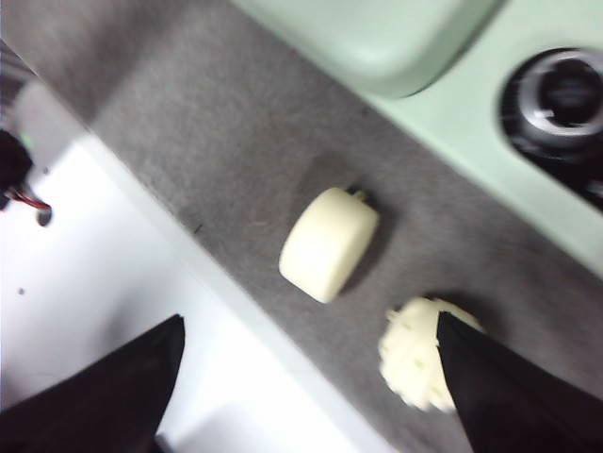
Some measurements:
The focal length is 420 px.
(1) Roughly how much farther back than the spot at (x=101, y=368) is the spot at (x=152, y=26) in centimetres? Answer in JSON.
Solution: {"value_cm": 24.0}
(2) Give the 3D distance separating the spot at (x=551, y=41) and the spot at (x=88, y=409). Use centimetres. Answer in JSON.
Solution: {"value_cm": 20.7}
(3) Quick one: depth of the spot at (x=113, y=91) in centimetres? Answer in JSON.
Solution: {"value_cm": 34.1}
(4) Say the depth of the spot at (x=88, y=409). Use centimetres. Answer in JSON.
Solution: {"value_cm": 7.8}
(5) I need the actual distance from the spot at (x=452, y=133) to the spot at (x=522, y=68), not the on-screen one. Use centimetres. Answer in JSON.
Solution: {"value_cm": 3.6}
(6) Can you tell how far the spot at (x=551, y=41) is from the camera in centimetres? Answer in JSON.
Solution: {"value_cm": 17.9}
